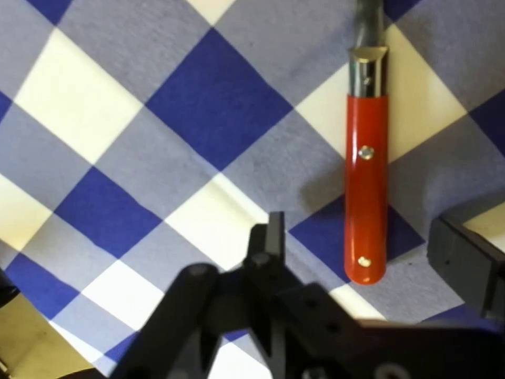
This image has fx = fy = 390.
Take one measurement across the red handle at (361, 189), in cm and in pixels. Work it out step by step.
True size ≈ 1.6 cm
Opposite edges: (345, 189), (386, 190)
Apparent size = √((386 - 345)² + (190 - 189)²) = 41 px
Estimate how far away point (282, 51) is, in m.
0.14
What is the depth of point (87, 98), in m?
0.16
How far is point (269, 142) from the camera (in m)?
0.16
